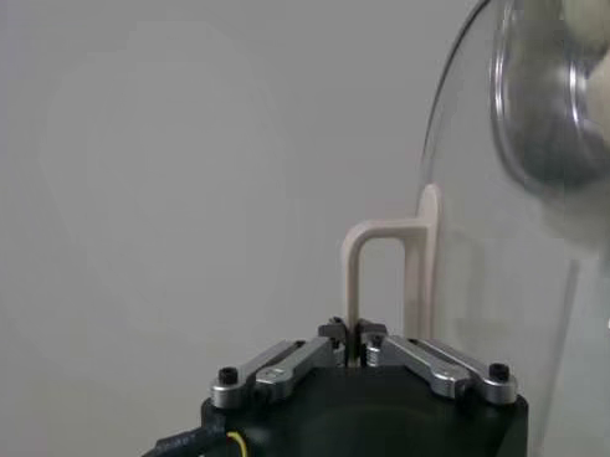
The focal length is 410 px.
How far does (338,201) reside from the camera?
21.66 inches

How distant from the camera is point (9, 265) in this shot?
2.003 feet

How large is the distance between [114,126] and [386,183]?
1.224 feet

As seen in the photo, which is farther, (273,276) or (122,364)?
(122,364)

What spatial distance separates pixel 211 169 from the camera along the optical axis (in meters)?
0.559

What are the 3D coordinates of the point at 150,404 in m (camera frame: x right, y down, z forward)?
(-0.234, 0.267, 0.630)

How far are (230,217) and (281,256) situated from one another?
3.44 inches

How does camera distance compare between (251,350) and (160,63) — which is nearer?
(160,63)

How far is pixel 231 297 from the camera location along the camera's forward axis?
0.587 metres

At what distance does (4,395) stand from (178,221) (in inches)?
15.72

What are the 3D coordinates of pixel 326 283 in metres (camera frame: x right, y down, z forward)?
(0.030, 0.077, 0.572)

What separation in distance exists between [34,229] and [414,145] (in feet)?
1.782

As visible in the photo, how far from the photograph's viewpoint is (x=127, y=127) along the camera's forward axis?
56.1 centimetres

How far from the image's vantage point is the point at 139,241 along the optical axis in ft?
1.923

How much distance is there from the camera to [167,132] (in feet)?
1.826

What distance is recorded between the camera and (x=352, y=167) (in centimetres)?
54.0

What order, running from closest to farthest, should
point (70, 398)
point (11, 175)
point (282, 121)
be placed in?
1. point (282, 121)
2. point (11, 175)
3. point (70, 398)
